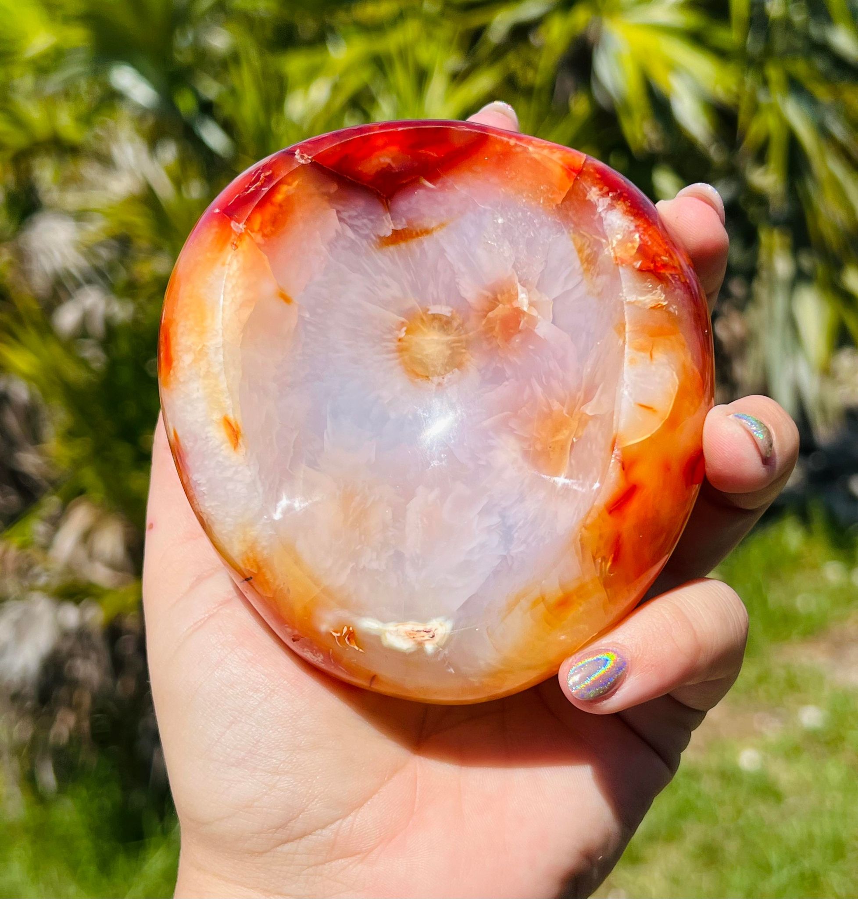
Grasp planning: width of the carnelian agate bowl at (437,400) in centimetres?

10.1 centimeters or so.

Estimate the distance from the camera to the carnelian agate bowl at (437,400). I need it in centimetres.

25.3 centimeters from the camera.

